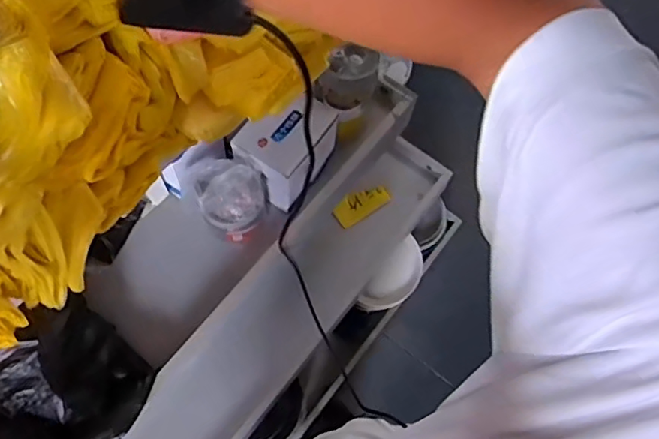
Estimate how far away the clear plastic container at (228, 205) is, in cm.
71.0
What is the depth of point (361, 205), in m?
1.187
